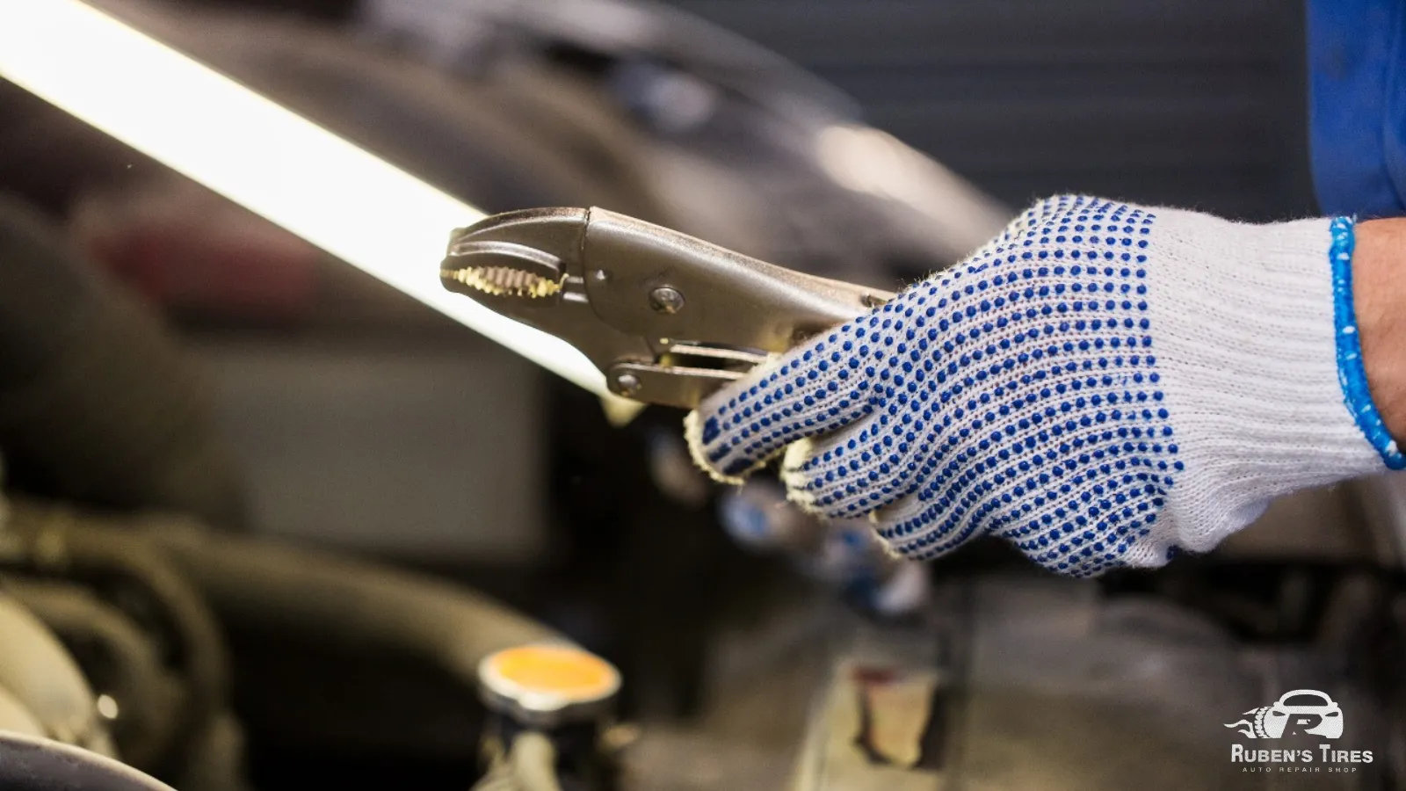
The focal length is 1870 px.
How long is the yellow fluid reservoir cap seen at (547, 683) in actual size in millimetres?
Answer: 47 millimeters.
Depth estimate for the metal tool seen at (643, 297), please. I need it in millimetres.
Answer: Maybe 534 millimeters.
If you measured straight from the metal tool seen at (643, 297) to the yellow fluid reservoir cap seen at (547, 683) with a ruler, what would you get in millimetres?
Answer: Looks like 159 millimeters.
